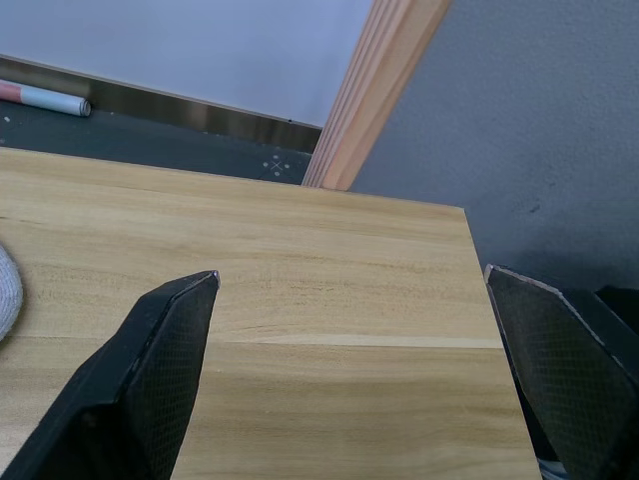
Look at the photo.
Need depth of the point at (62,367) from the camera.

14.8cm

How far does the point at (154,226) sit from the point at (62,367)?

7.4cm

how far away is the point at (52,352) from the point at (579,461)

17.2cm

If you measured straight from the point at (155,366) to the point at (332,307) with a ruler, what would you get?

13.0cm

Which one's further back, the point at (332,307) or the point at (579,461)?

the point at (332,307)

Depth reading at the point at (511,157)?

52.7cm

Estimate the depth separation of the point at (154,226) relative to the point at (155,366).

12.9cm

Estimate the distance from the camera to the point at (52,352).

15.0cm

